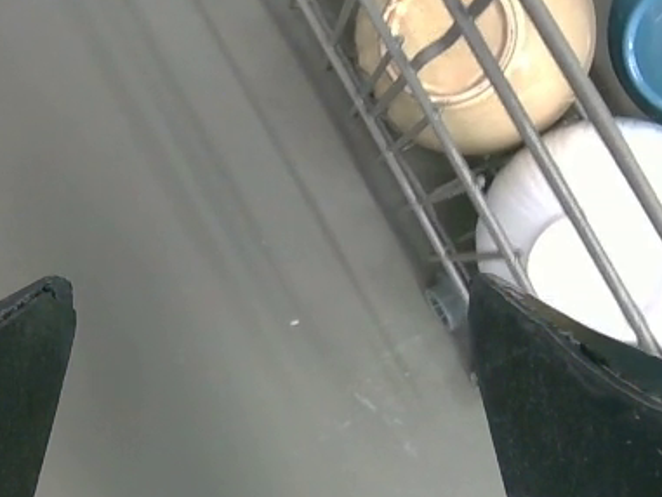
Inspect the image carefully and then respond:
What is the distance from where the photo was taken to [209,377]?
1.272 ft

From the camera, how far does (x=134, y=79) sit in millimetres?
390

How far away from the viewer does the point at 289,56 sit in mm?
398

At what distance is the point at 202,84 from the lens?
393mm

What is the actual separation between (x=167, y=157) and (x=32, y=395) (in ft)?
0.928

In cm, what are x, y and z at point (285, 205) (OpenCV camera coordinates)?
(-2.7, -2.5, 39.5)

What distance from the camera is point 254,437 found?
38.9 centimetres

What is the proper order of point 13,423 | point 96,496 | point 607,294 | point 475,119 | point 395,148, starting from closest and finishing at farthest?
1. point 13,423
2. point 607,294
3. point 475,119
4. point 395,148
5. point 96,496

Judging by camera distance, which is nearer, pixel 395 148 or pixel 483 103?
pixel 483 103

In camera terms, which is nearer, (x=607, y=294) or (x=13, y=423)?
(x=13, y=423)

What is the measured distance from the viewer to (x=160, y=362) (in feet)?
1.265

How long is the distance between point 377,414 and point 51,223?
0.716 feet

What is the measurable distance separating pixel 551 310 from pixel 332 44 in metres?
0.258

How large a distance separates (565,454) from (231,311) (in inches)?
11.76

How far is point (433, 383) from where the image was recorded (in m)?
0.399

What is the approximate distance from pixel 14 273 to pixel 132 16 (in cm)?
16.8

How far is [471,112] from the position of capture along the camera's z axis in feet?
0.995

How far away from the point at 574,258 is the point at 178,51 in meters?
0.249

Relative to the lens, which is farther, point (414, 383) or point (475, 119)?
point (414, 383)

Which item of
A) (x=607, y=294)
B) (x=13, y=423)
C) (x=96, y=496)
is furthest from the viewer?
(x=96, y=496)

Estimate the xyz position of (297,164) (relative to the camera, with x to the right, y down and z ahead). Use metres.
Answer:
(-0.020, -0.050, 0.397)

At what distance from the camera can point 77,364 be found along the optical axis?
1.251ft

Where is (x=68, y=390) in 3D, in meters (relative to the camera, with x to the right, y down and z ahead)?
(-0.150, 0.081, 0.380)
